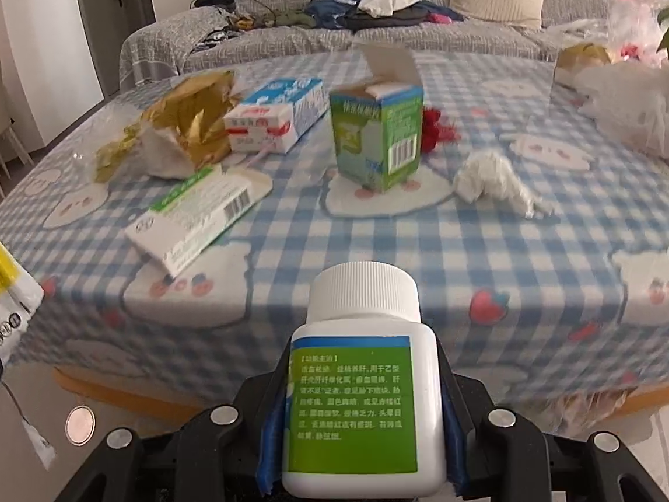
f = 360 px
will need to grip the white pill bottle, how wide is it
I need it in millimetres. No need to be exact.
=> 37mm
I'm wondering how far the white pill bottle @ 363,431 is from the green box @ 375,112. I need it in millimetres. No need to be exact.
=> 207mm
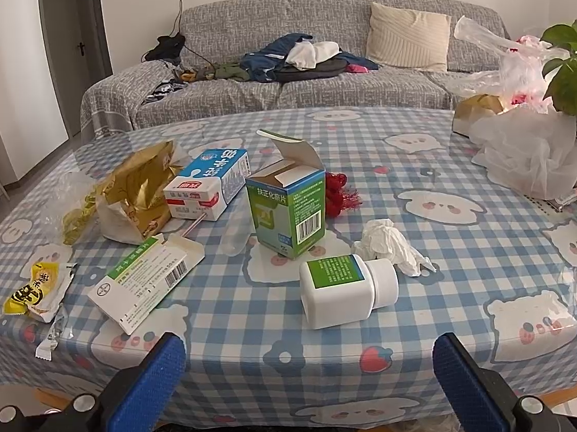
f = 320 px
will need to grip the white bottle, how wide is it
I need it in millimetres. No need to be exact.
=> 50mm
I'm wondering how far the white bottle @ 340,288 is from the green box @ 285,192. I need it in millimetres. No need to be exact.
=> 89mm
